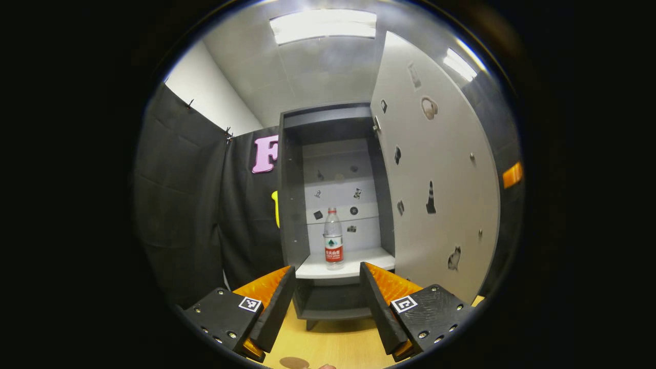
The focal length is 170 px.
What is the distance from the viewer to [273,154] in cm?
108.3

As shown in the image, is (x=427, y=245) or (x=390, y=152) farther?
(x=390, y=152)

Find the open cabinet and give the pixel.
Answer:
[333,205]

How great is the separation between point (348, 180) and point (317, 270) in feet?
1.567

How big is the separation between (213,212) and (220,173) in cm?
37.1

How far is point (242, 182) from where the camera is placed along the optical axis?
1.054 m

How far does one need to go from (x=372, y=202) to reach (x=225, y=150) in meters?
1.264

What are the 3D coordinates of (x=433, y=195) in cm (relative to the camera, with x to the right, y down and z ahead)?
(19.3, 1.6, 24.6)

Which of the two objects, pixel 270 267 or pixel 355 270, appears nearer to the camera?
pixel 355 270

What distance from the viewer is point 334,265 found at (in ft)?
1.540

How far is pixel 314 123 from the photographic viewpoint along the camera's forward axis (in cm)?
55.7

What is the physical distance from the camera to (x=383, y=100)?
40.3 centimetres

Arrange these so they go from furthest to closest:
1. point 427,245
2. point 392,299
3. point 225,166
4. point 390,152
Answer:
1. point 225,166
2. point 390,152
3. point 427,245
4. point 392,299

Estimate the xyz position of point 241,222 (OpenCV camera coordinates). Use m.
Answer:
(-0.565, 0.270, 0.962)

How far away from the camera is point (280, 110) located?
245.3cm

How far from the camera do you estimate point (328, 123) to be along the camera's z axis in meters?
0.578

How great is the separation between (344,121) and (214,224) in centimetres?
116.6

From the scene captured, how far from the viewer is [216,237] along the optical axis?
0.965 m
